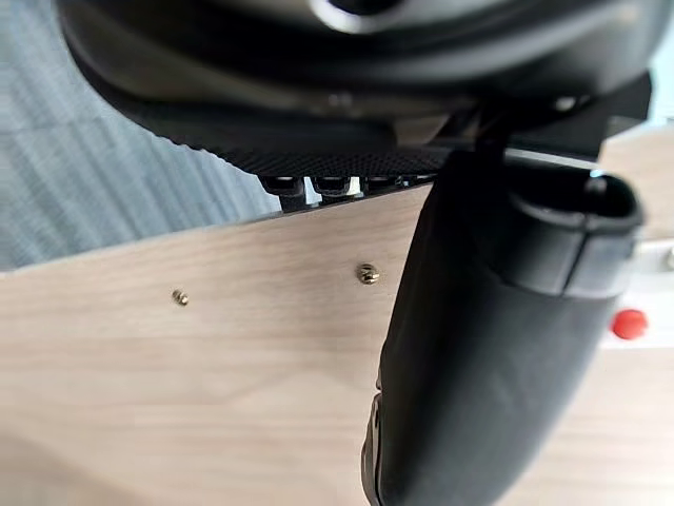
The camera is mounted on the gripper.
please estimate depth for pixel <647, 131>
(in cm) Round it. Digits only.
10
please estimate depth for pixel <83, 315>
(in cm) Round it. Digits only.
21
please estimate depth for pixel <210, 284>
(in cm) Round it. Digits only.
17
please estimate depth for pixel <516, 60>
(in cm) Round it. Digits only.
4
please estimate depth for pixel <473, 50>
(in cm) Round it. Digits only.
4
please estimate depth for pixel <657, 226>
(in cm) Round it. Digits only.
11
